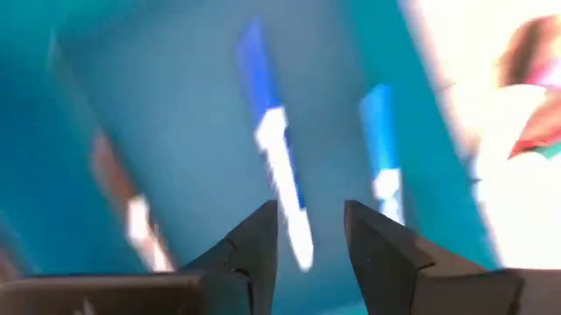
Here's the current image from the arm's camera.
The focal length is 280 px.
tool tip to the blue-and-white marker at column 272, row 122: 3.0in
